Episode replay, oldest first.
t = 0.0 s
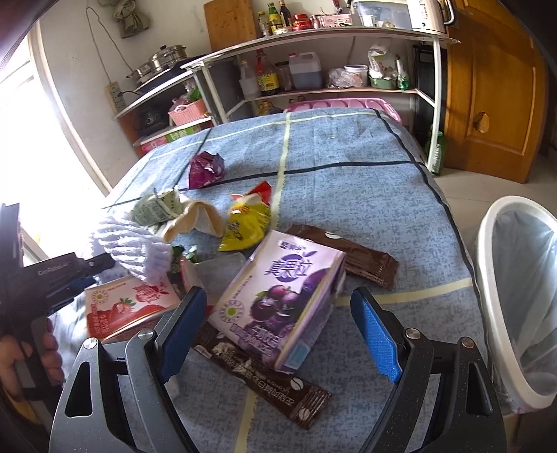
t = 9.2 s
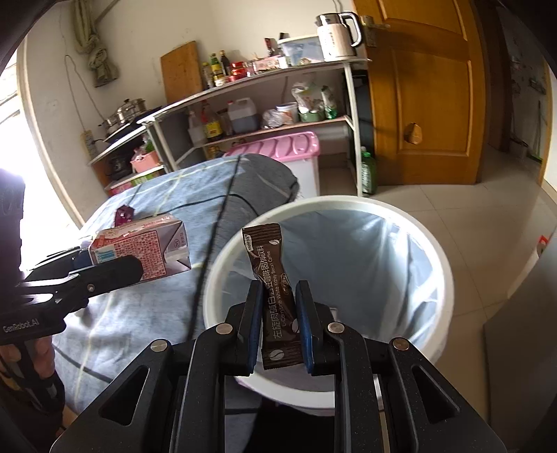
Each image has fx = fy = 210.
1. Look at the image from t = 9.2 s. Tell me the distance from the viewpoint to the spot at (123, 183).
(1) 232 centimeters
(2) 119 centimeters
2
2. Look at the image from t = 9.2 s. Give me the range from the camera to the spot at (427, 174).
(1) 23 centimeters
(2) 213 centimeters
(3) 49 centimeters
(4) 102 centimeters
4
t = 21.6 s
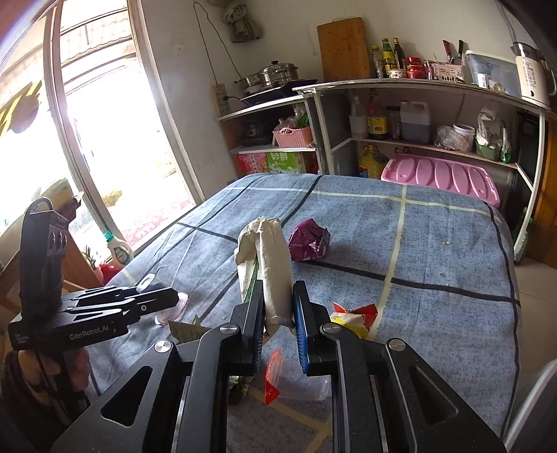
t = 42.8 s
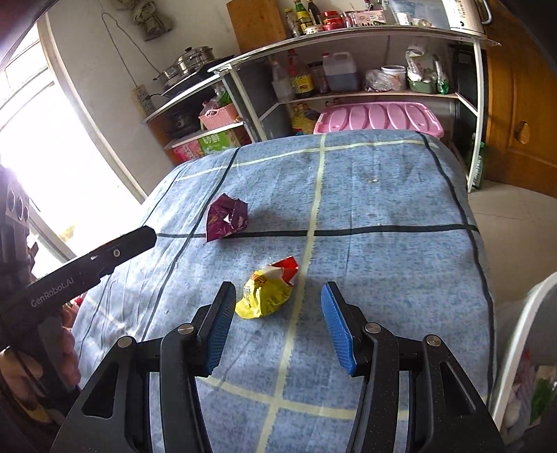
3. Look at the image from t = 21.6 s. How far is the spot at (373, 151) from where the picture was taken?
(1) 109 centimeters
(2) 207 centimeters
1
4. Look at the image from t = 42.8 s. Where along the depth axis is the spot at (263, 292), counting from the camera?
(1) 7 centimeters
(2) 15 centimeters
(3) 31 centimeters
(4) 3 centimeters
2
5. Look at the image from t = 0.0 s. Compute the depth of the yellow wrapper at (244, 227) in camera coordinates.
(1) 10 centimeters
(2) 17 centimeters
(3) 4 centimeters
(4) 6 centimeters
2
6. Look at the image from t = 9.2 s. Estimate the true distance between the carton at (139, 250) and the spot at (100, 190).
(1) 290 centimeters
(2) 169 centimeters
2
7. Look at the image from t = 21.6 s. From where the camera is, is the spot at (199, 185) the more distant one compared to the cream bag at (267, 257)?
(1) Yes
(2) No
1
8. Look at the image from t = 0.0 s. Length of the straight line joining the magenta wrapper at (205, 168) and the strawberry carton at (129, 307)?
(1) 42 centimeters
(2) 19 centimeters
2
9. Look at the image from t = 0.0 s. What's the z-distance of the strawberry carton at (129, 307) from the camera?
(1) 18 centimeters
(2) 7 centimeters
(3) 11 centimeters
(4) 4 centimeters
3
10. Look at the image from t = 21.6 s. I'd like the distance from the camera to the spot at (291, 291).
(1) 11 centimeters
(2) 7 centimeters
1
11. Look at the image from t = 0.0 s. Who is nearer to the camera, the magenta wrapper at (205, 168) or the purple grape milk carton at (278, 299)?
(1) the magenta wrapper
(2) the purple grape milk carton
2
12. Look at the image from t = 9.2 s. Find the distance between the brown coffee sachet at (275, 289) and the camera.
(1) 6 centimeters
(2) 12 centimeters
2
